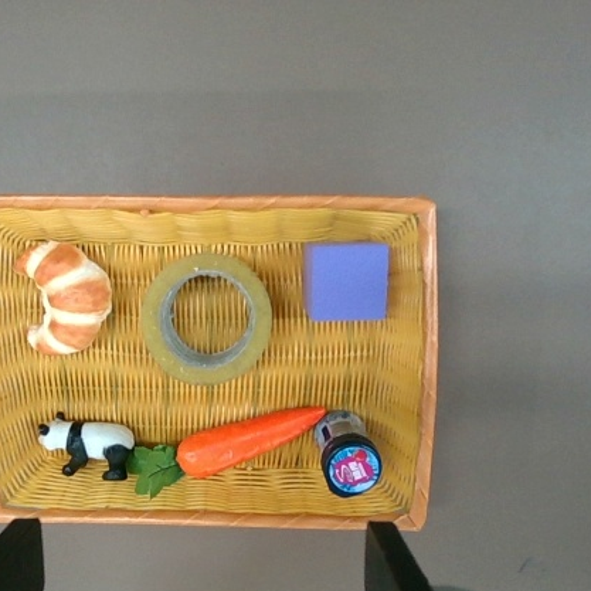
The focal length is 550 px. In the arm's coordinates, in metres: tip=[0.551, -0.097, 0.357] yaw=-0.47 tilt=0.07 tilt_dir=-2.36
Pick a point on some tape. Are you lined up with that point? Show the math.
Tape: at (194, 367)
Going straight down, the gripper lands at: (234, 363)
Gap right in the picture ≈ -0.034 m
Gap up in the picture ≈ -0.004 m
Picture right, in the arm's axes = (cos(yaw), sin(yaw)) = (cos(-0.47), sin(-0.47)) = (0.892, -0.453)
Picture up, in the arm's axes = (-sin(yaw), cos(yaw)) = (0.453, 0.892)
Move = gap right × picture right + gap up × picture up = -0.034 × (0.892, -0.453) + (-0.004) × (0.453, 0.892) = (-0.032, 0.012) m
New position = tip + move = (0.551, -0.097) + (-0.032, 0.012) = (0.519, -0.085) m
Distance to move = √((-0.032)² + 0.012²) = 0.034 m
Lined up (within 0.02 m)? 0.034 ≥ 0.02, so no
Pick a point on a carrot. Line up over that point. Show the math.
Carrot: at (213, 449)
Going straight down, the gripper lands at: (234, 363)
Gap right in the picture ≈ -0.022 m
Gap up in the picture ≈ -0.084 m
Picture right, in the arm's axes = (cos(yaw), sin(yaw)) = (cos(-0.47), sin(-0.47)) = (0.892, -0.453)
Picture up, in the arm's axes = (-sin(yaw), cos(yaw)) = (0.453, 0.892)
Move = gap right × picture right + gap up × picture up = -0.022 × (0.892, -0.453) + (-0.084) × (0.453, 0.892) = (-0.058, -0.065) m
New position = tip + move = (0.551, -0.097) + (-0.058, -0.065) = (0.493, -0.162) m
Distance to move = √((-0.058)² + (-0.065)²) = 0.087 m
Lined up to begin with (within 0.02 m)? 0.087 ≥ 0.02, so no
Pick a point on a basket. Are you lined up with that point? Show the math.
Basket: at (370, 369)
Going straight down, the gripper lands at: (234, 363)
Gap right in the picture ≈ 0.124 m
Gap up in the picture ≈ -0.017 m
Picture right, in the arm's axes = (cos(yaw), sin(yaw)) = (cos(-0.47), sin(-0.47)) = (0.892, -0.453)
Picture up, in the arm's axes = (-sin(yaw), cos(yaw)) = (0.453, 0.892)
Move = gap right × picture right + gap up × picture up = 0.124 × (0.892, -0.453) + (-0.017) × (0.453, 0.892) = (0.103, -0.071) m
New position = tip + move = (0.551, -0.097) + (0.103, -0.071) = (0.654, -0.168) m
Distance to move = √(0.103² + (-0.071)²) = 0.125 m
Lined up (within 0.02 m)? 0.125 ≥ 0.02, so no
